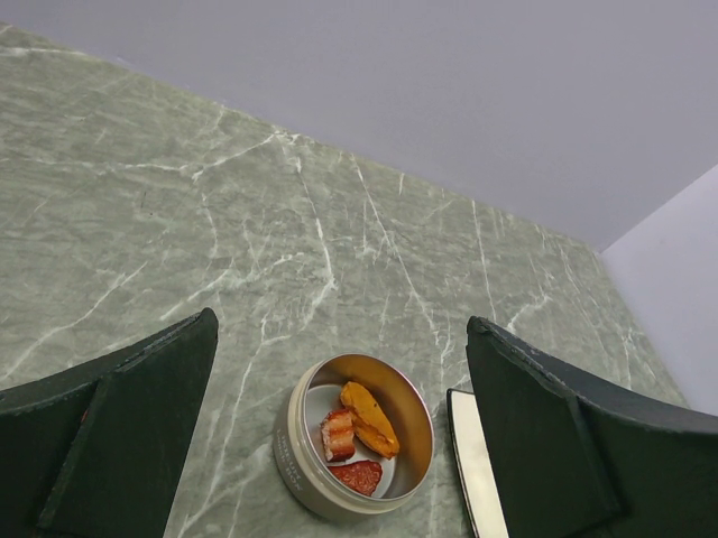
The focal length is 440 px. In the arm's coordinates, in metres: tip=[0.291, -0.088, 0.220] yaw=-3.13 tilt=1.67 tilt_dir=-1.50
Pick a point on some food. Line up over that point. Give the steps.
Food: pixel (373, 428)
Where the gripper would land: (187, 504)
Gap right in the image ≈ 0.121 m
Gap up in the image ≈ 0.072 m
Image right, in the arm's axes = (cos(yaw), sin(yaw)) = (cos(-3.13), sin(-3.13)) = (-1.000, -0.012)
Image up, in the arm's axes = (-sin(yaw), cos(yaw)) = (0.012, -1.000)
Move = gap right · image right + gap up · image up = 0.121 · (-1.000, -0.012) + 0.072 · (0.012, -1.000) = (-0.120, -0.073) m
Target = tip + move = (0.291, -0.088) + (-0.120, -0.073) = (0.171, -0.161) m
Distance to move = √((-0.120)² + (-0.073)²) = 0.140 m
Lined up to begin with (within 0.02 m)? 0.140 ≥ 0.02, so no
